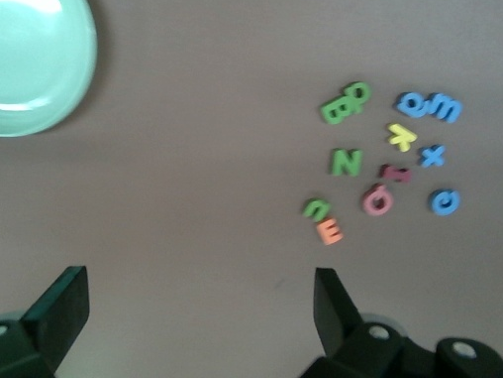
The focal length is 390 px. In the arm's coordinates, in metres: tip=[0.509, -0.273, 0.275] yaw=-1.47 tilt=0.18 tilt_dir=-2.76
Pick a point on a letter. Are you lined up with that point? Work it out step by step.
Letter: pixel (344, 160)
Where the gripper would land: (203, 136)
Offset right in the image ~ 0.161 m
Offset up in the image ~ -0.031 m
Image right, in the arm's axes = (cos(yaw), sin(yaw)) = (cos(-1.47), sin(-1.47)) = (0.101, -0.995)
Image up, in the arm's axes = (-sin(yaw), cos(yaw)) = (0.995, 0.101)
Move = offset right * image right + offset up * image up = 0.161 * (0.101, -0.995) + (-0.031) * (0.995, 0.101) = (-0.015, -0.163) m
Target = tip + move = (0.509, -0.273) + (-0.015, -0.163) = (0.494, -0.436) m
Distance to move = sqrt((-0.015)**2 + (-0.163)**2) = 0.164 m
Lined up (within 0.02 m)? 0.164 >= 0.02, so no
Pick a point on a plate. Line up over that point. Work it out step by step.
Plate: pixel (0, 33)
Where the gripper would land: (203, 136)
Offset right in the image ~ -0.202 m
Offset up in the image ~ 0.115 m
Image right, in the arm's axes = (cos(yaw), sin(yaw)) = (cos(-1.47), sin(-1.47)) = (0.101, -0.995)
Image up, in the arm's axes = (-sin(yaw), cos(yaw)) = (0.995, 0.101)
Move = offset right * image right + offset up * image up = -0.202 * (0.101, -0.995) + 0.115 * (0.995, 0.101) = (0.094, 0.213) m
Target = tip + move = (0.509, -0.273) + (0.094, 0.213) = (0.603, -0.060) m
Distance to move = sqrt(0.094**2 + 0.213**2) = 0.233 m
Lined up before moving (within 0.02 m)? 0.233 >= 0.02, so no
